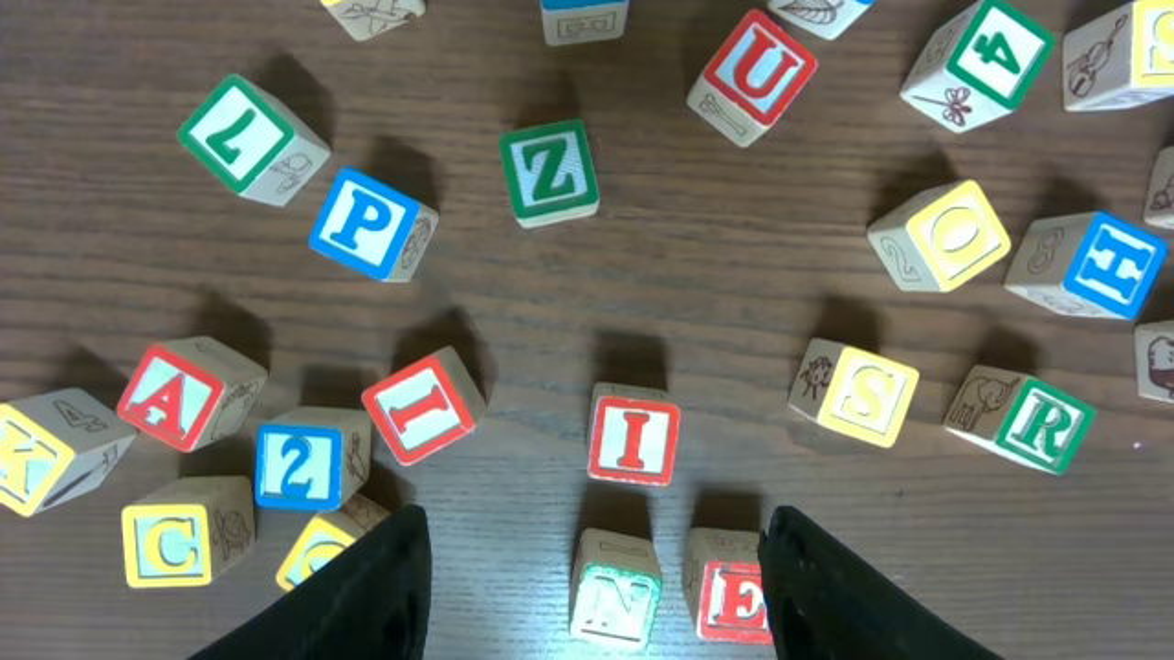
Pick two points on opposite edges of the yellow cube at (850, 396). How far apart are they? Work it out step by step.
Physical size ~ 3.0 cm
Edges: (838, 432), (867, 353)
Size in the image = sqrt((867 - 838)**2 + (432 - 353)**2) = 84 px
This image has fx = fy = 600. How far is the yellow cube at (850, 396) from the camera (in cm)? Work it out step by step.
Distance from the camera = focal length * physical size / size in the image = 600 * 3.0 / 84 = 21.4 cm
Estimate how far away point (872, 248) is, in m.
0.24
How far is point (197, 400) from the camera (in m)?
0.20
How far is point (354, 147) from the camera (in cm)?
22.8
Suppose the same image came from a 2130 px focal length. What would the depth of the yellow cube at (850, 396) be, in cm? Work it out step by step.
Distance from the camera = focal length * physical size / size in the image = 2130 * 3.0 / 84 = 76.1 cm
